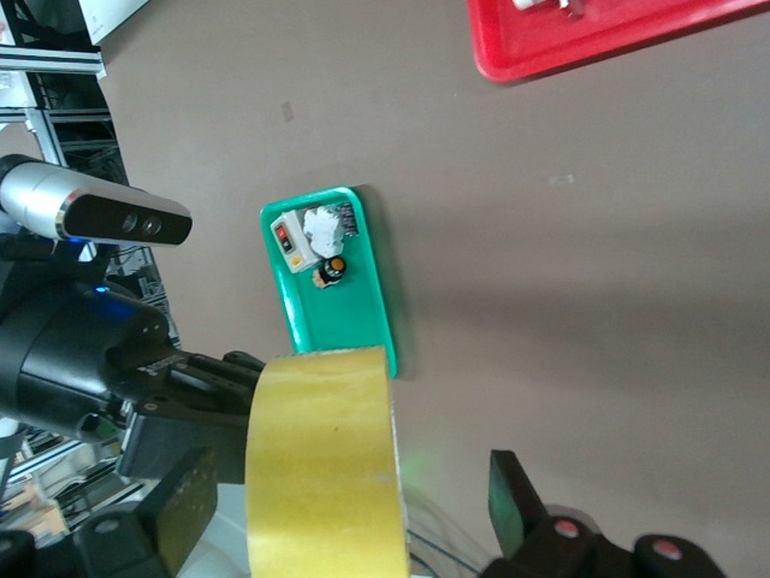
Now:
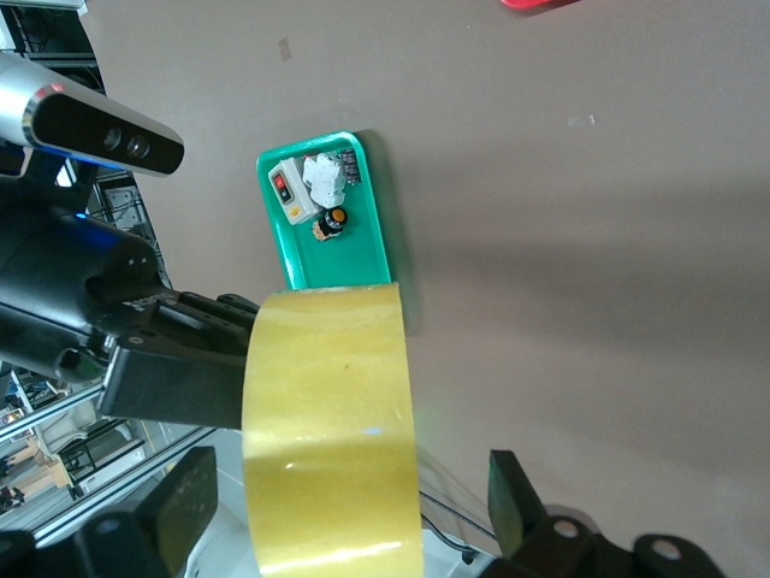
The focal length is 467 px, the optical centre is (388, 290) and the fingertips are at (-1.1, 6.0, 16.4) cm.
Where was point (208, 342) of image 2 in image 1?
[215, 403]
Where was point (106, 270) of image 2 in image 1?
[123, 340]
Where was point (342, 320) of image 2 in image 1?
[333, 385]
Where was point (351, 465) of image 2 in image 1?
[341, 519]
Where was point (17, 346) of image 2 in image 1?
[44, 412]
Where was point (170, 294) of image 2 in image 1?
[180, 356]
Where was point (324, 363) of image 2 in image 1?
[316, 425]
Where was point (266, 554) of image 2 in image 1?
out of view
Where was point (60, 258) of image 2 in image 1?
[84, 329]
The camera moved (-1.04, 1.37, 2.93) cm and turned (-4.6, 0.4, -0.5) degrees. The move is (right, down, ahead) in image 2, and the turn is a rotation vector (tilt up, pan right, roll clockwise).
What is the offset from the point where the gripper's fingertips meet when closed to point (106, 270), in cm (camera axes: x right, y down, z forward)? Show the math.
Same point in image 1: (123, 340)
Lens distortion: small
Without the rotation = (123, 340) rotated by (4.6, -0.4, 0.5) degrees = (120, 300)
Parallax in y = 300 - 270 = 30 px
Pixels from centre = 300 - 290 = 10 px
Depth = (focal length · move down - pixels from centre · move ahead) / parallax = (467 · 1.37 - 10 · 2.93) / 30 = (639.79 - 29.3) / 30 = 610.49 / 30 = 20.3 cm
Right of the camera = (x - centre x) · depth / focal length = (106 - 388) · 20.3 / 467 = -12.3 cm
Down from the camera = (y - centre y) · depth / focal length = (270 - 290) · 20.3 / 467 = -0.9 cm
From the fingertips = (right, down, depth) - fingertips = (-12.3, -0.9, 20.3) - (-1.1, 6.0, 16.4) = (-11.2, -6.9, 3.9) cm
Between the fingers? no
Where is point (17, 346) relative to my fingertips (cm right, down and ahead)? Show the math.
Same point in image 1: (44, 412)
Lens distortion: small
Without the rotation = (44, 412) rotated by (4.6, -0.4, 0.5) degrees = (44, 370)
Parallax in x = 44 - 17 = 27 px
Pixels from centre = 44 - 388 = -344 px
Depth = (focal length · move right - pixels from centre · move ahead) / parallax = (467 · (-1.04) - (-344) · 2.93) / 27 = (-485.68 - (-1007.92)) / 27 = 522.24 / 27 = 19.3 cm
Right of the camera ≈ -15.5 cm
Down from the camera ≈ 2.3 cm
From the fingertips = (right, down, depth) - fingertips = (-15.5, 2.3, 19.3) - (-1.1, 6.0, 16.4) = (-14.4, -3.7, 2.9) cm
Between the fingers? no
